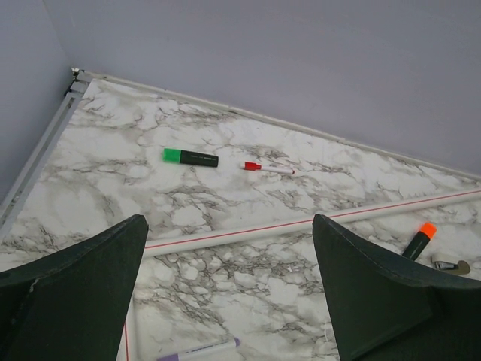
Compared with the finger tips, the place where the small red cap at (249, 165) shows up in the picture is higher.
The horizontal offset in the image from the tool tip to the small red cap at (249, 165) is 2 cm to the right.
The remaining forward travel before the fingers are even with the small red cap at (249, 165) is 32 cm.
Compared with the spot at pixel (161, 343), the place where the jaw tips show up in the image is higher.
